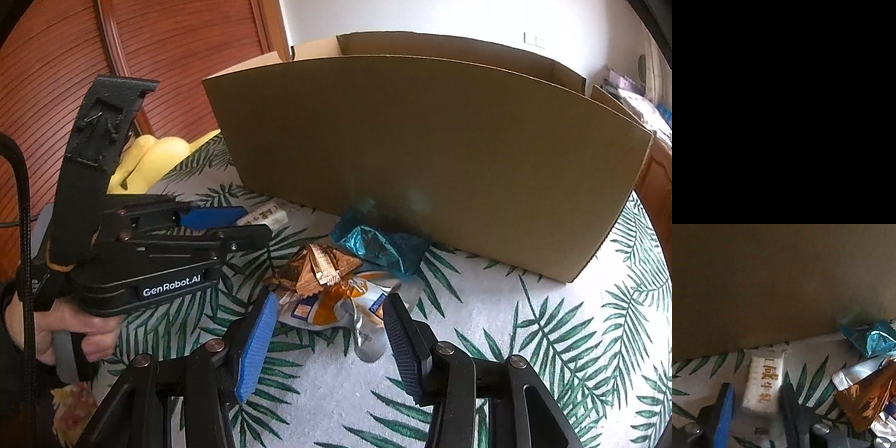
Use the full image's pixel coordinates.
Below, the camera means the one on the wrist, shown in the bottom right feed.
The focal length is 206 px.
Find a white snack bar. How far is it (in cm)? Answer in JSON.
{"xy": [764, 385], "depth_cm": 11.7}
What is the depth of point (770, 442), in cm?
10.9
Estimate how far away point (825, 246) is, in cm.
9.4
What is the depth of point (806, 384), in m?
0.134
